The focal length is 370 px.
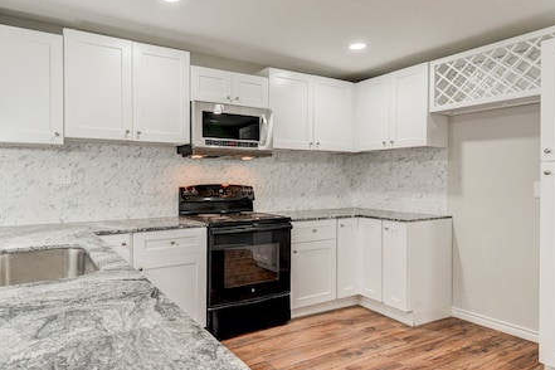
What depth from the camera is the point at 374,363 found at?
2694 mm

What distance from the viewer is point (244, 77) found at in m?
3.41

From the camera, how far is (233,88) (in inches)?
132

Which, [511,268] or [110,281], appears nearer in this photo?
[110,281]

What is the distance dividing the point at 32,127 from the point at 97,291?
185 centimetres

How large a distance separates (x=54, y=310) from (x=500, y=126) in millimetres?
3539

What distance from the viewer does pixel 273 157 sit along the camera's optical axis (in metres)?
4.03

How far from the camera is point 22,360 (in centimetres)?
71

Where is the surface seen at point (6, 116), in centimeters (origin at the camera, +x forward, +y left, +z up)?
(234, 182, 46)

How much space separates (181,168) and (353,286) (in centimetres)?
204

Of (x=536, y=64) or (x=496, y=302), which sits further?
(x=496, y=302)

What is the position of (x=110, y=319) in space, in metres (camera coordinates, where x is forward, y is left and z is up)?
(0.94, 0.44, -0.35)

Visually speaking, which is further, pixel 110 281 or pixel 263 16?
pixel 263 16

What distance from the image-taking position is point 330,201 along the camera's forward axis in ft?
14.8

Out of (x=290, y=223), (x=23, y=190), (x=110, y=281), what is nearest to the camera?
(x=110, y=281)

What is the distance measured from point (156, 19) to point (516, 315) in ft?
12.1

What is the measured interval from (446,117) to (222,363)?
3559 mm

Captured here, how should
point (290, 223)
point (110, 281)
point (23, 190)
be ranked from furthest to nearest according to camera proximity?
point (290, 223) → point (23, 190) → point (110, 281)

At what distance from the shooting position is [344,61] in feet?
12.5

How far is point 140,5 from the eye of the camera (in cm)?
247

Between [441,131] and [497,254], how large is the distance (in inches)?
46.5

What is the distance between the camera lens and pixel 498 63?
312 centimetres

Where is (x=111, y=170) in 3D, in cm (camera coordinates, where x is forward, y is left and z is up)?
(305, 142, 12)
